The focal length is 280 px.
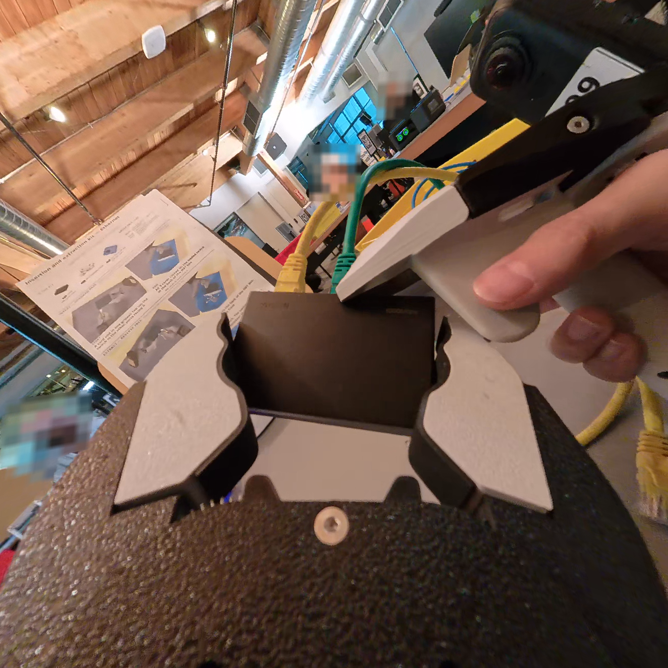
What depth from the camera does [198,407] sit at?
0.249ft

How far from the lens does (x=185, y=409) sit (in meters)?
0.075

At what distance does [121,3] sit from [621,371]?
170.92 inches

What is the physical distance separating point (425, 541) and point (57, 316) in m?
0.668

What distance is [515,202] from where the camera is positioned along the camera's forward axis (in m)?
0.100

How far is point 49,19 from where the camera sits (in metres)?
2.316

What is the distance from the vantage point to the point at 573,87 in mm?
131

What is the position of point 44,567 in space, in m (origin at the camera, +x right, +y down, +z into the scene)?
(-0.049, 0.039, 0.047)

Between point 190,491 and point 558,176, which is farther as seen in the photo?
point 558,176

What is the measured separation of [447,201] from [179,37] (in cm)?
519.9

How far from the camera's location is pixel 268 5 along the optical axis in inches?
155.66

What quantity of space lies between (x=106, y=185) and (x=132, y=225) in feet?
17.908

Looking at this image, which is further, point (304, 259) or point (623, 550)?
point (304, 259)

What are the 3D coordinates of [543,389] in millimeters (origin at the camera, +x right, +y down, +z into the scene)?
(157, 41, 210)

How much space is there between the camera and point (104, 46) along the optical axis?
2.482 metres

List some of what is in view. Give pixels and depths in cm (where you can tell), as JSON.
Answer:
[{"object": "board", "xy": [144, 282], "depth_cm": 51.2}, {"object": "yellow bin", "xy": [451, 162], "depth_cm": 49.8}, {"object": "green plug", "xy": [343, 269]}, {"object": "loose yellow plug", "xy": [650, 466], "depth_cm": 14.0}, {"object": "black switch", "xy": [332, 361], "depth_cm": 11.1}]

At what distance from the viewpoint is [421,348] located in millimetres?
106

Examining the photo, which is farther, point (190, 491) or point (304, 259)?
point (304, 259)
